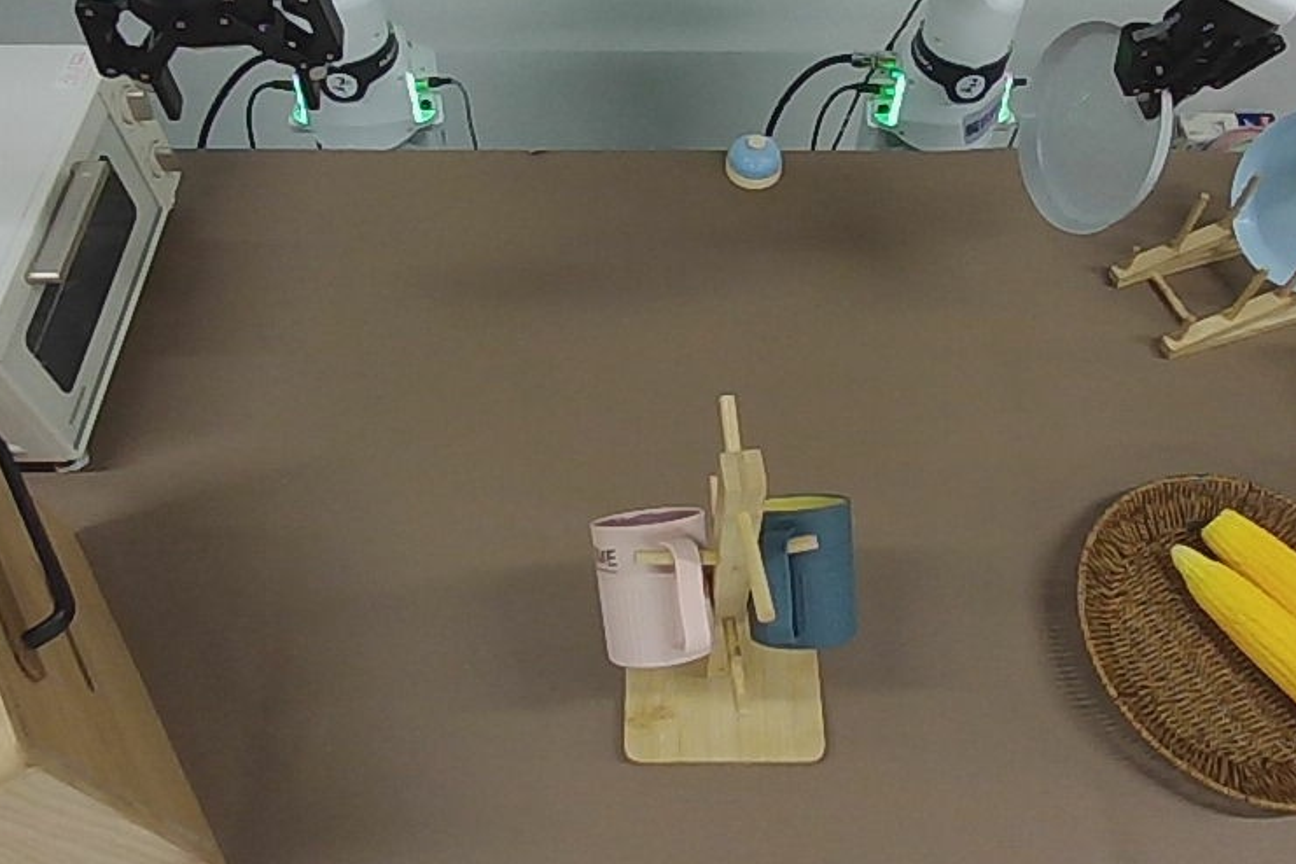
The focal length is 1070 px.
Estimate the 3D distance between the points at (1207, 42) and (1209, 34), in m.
0.010
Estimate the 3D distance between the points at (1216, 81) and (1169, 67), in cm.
5.2
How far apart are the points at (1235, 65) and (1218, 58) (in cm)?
3.4
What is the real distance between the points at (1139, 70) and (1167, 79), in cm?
3.2
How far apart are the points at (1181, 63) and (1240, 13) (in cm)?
7.0
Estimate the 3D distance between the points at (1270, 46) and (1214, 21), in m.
0.091
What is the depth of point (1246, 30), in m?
0.767
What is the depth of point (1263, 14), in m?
0.695
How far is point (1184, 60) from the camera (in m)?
0.821
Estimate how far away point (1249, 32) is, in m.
0.769
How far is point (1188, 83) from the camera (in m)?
0.860
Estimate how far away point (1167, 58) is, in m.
0.842
